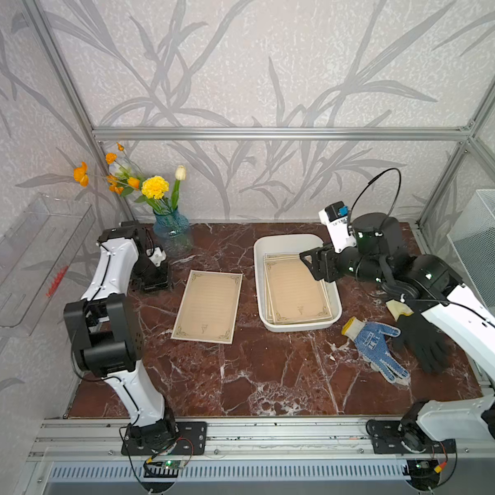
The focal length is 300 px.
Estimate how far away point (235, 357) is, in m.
0.889
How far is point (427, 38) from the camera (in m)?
0.786
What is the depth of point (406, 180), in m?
1.129
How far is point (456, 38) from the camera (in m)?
0.786
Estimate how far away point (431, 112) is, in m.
0.934
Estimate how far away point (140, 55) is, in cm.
81.0
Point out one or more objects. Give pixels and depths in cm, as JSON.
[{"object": "blue glass vase", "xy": [173, 232], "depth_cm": 104.5}, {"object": "blue dotted work glove", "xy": [370, 338], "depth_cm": 91.6}, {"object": "yellow orange flower bouquet", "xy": [123, 177], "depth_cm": 102.0}, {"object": "red pen", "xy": [55, 283], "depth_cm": 66.7}]
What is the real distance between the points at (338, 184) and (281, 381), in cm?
72.0
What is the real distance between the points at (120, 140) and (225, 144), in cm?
34.4
